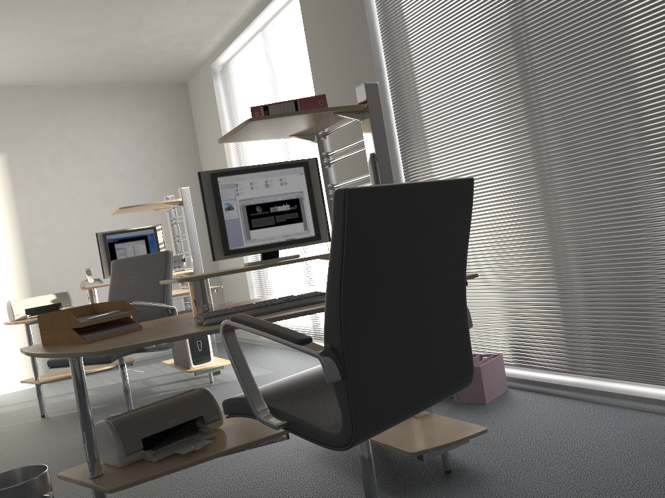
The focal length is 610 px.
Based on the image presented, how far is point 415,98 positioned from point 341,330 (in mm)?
2631

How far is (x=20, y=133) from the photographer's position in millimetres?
6102

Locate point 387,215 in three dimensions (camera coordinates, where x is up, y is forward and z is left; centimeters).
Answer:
(8, 138, -13)

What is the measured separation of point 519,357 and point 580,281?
2.04 feet

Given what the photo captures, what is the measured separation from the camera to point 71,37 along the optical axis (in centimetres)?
516

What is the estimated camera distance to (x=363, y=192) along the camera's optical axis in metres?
1.31

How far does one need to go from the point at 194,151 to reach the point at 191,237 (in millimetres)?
2288

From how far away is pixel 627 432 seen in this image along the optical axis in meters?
2.37

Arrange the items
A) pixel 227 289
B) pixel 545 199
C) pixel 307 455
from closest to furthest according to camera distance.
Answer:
1. pixel 307 455
2. pixel 545 199
3. pixel 227 289

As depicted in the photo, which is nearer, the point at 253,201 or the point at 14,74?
the point at 253,201

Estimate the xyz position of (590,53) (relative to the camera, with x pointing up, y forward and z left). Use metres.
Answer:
(0.85, 2.64, -1.12)

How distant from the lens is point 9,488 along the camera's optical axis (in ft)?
5.99

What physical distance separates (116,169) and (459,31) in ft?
14.6

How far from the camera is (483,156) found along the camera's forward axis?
10.7 feet

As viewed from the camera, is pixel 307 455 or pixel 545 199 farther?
pixel 545 199

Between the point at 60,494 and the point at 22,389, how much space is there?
11.9 ft

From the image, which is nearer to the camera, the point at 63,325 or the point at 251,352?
the point at 63,325

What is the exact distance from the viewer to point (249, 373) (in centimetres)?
161

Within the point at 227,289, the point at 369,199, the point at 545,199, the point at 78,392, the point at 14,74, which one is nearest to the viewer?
the point at 369,199

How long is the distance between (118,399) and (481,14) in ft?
12.2

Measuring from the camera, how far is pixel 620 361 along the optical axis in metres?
2.74

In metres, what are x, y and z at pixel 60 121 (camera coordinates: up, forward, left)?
(1.31, 6.29, 2.81)

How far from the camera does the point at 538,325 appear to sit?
3.13 m
